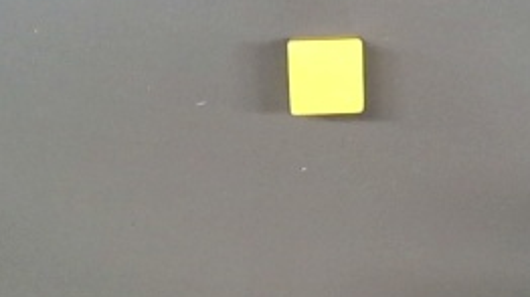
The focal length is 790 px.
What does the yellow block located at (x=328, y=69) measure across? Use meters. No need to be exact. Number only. 0.05
